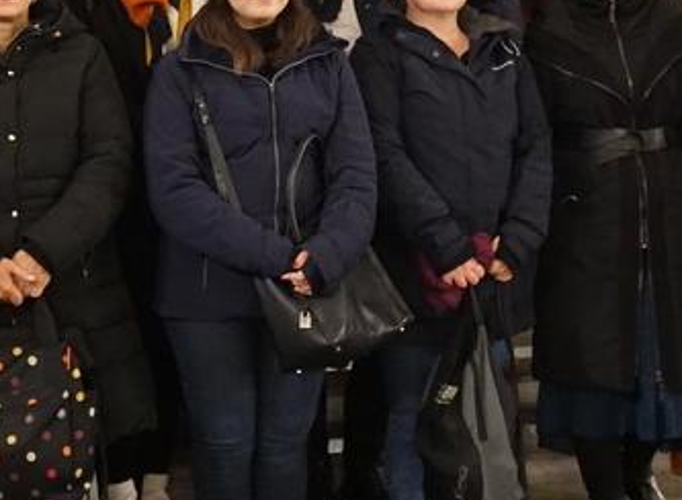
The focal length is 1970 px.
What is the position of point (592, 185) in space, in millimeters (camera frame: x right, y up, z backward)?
(574, 149, -4568)

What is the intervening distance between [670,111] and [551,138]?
276mm

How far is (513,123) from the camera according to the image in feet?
14.6

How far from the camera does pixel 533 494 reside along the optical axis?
5172 millimetres

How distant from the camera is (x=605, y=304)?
180 inches

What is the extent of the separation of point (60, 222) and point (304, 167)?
54 cm

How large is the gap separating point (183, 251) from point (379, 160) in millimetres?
500

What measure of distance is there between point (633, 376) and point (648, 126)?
571mm

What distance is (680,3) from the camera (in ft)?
15.3

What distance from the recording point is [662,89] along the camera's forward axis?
4.58 m

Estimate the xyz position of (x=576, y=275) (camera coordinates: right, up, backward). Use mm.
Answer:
(537, -57, -4583)

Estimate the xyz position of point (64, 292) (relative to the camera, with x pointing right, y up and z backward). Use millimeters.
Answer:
(-574, -88, -4089)

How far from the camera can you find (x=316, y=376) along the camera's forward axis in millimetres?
4278

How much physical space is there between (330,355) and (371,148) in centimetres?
47

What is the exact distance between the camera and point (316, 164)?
13.9 feet

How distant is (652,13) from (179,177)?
4.10 feet

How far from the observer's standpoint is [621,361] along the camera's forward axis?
14.9ft

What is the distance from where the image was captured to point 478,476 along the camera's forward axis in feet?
14.0
